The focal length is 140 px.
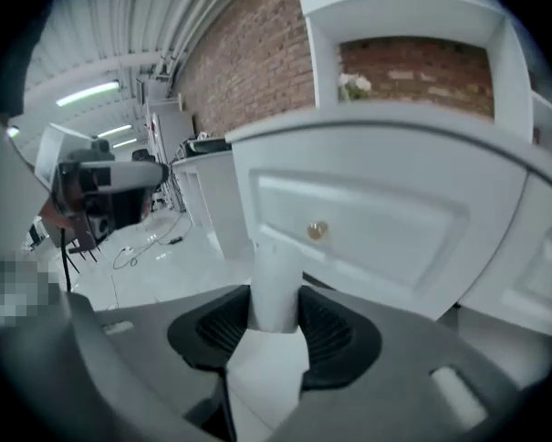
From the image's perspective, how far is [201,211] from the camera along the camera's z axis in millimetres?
1091

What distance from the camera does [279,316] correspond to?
9.3 cm

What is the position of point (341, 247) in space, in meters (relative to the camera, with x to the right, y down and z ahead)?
(0.093, 0.037, 0.183)

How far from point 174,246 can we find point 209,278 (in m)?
0.668

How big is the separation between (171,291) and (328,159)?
1.145 m

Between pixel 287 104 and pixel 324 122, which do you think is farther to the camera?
pixel 287 104

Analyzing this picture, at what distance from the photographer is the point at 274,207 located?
248mm

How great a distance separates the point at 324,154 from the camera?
0.475ft

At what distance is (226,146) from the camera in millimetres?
898

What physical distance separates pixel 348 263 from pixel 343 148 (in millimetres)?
154

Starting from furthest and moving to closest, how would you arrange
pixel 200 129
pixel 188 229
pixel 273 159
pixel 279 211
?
pixel 200 129 → pixel 188 229 → pixel 279 211 → pixel 273 159

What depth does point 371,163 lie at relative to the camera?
0.376 ft

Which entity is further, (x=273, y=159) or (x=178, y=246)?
(x=178, y=246)

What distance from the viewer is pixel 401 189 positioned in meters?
0.104

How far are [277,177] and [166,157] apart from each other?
2.245 metres

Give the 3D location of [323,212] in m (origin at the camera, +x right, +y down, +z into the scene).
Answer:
(0.065, -0.012, 0.181)

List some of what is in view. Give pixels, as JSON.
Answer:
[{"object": "small white tube", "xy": [276, 276]}]

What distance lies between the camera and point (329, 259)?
0.669 feet
